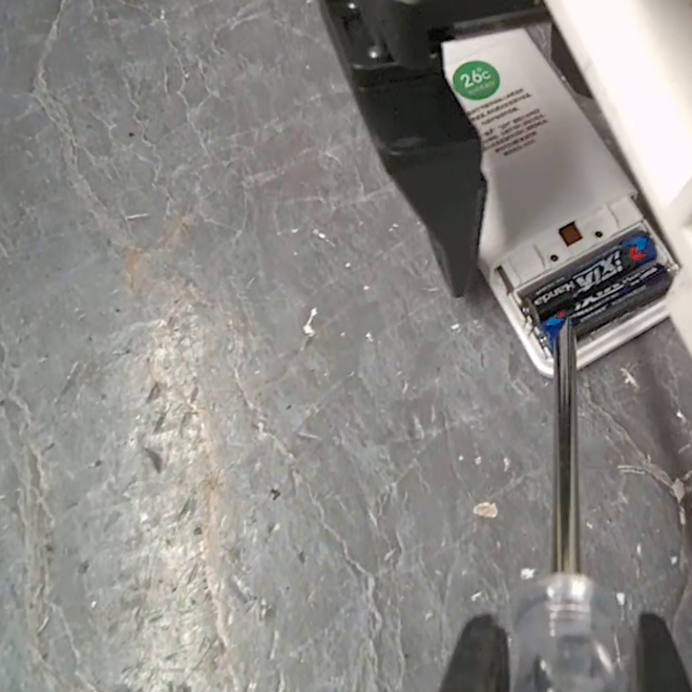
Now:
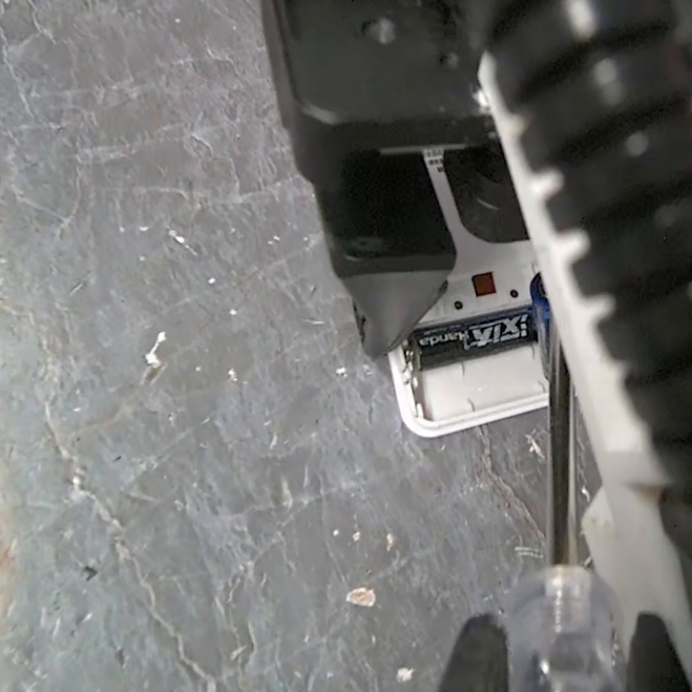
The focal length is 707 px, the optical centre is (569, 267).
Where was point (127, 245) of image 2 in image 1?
[283, 244]
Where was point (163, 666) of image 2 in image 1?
[333, 564]
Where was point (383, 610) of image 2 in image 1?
[505, 520]
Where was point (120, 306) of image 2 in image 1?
[282, 291]
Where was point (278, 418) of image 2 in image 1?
[407, 368]
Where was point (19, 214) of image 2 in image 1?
[206, 231]
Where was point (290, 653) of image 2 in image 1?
[431, 555]
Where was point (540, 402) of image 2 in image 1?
[631, 334]
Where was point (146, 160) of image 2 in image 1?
[292, 178]
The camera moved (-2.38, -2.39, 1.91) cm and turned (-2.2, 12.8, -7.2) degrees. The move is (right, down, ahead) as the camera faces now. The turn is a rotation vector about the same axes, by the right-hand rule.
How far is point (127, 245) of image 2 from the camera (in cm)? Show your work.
Same point in image 1: (283, 244)
Lens distortion: small
With the camera's turn undone = (283, 244) rotated by (2.2, -12.8, 7.2) degrees = (84, 161)
Parallax in y = 161 - 245 = -84 px
Pixels from centre = 161 - 267 = -106 px
Depth = (focal length × move down - pixels from centre × move ahead) / parallax = (707 × (-2.39) - (-106) × 1.91) / (-84) = (-1689.73 - (-202.46)) / (-84) = -1487.27 / (-84) = 17.7 cm
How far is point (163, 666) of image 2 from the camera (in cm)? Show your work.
Same point in image 1: (333, 564)
Lens distortion: small, but non-square pixels can throw off triangulation
Depth ≈ 15.1 cm
